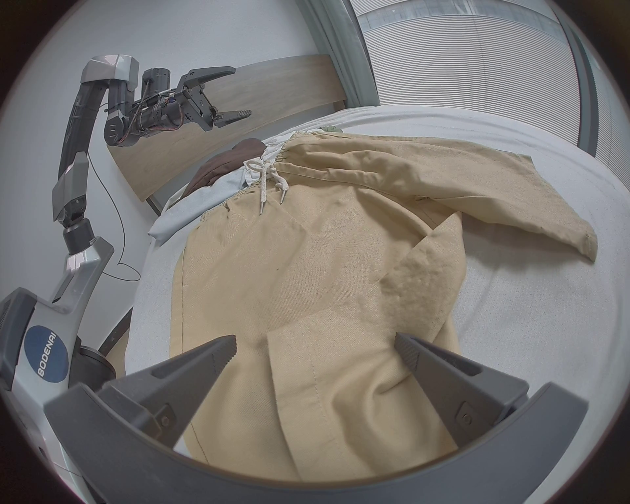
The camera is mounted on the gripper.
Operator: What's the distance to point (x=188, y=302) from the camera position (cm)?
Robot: Around 14.6 cm.
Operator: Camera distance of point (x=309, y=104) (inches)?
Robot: That's 35.6 in.
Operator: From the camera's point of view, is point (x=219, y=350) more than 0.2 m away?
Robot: No.
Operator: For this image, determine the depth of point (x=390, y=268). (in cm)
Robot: About 11.2 cm.
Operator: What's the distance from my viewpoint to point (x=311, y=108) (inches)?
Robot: Point (x=311, y=108) sits about 37.5 in away.
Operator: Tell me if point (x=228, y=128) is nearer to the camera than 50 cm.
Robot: No.
